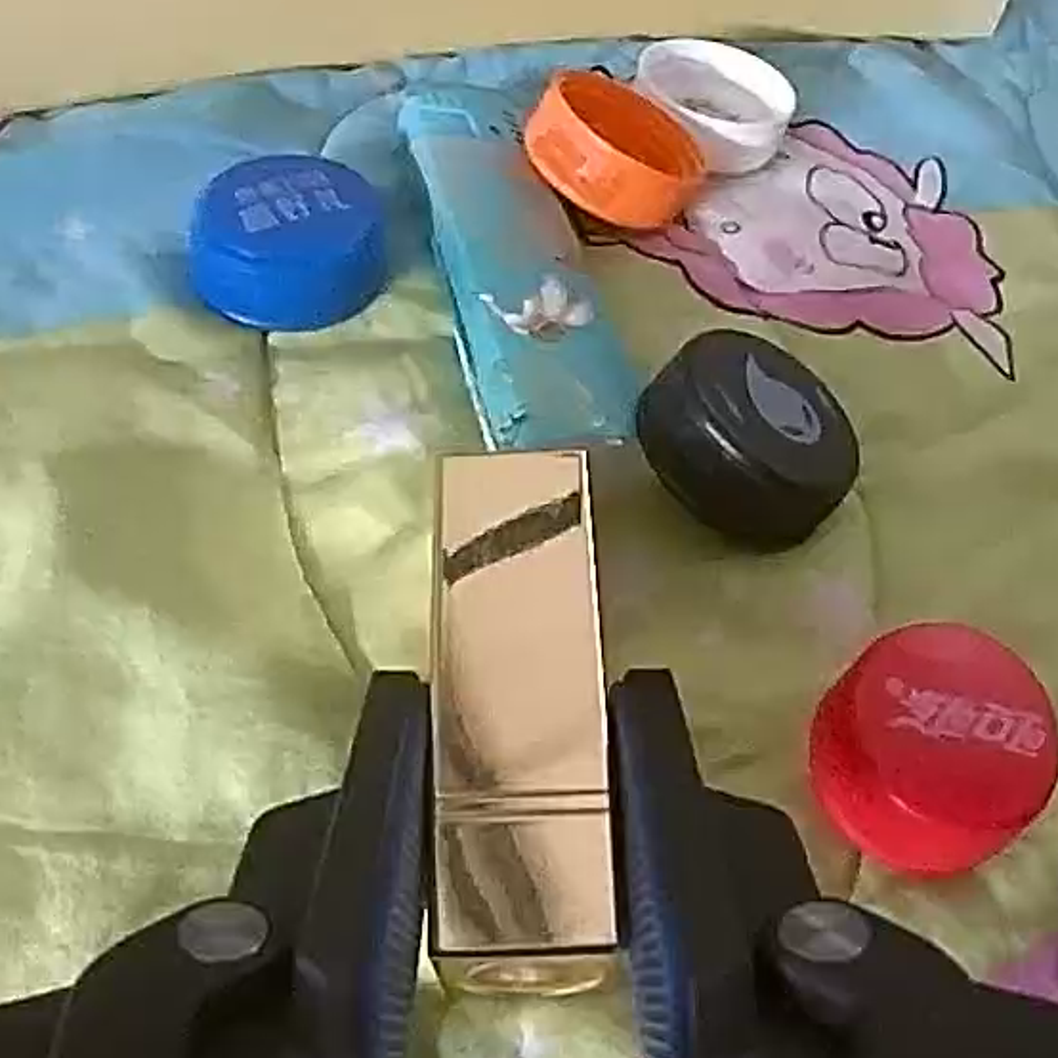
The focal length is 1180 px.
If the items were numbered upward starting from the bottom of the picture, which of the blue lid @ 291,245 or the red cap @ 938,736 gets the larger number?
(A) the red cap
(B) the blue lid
B
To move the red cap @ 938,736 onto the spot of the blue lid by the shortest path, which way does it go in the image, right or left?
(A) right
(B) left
B
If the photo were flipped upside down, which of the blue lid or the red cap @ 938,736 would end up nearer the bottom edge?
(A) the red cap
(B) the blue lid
B
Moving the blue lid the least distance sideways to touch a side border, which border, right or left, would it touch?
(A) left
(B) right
A
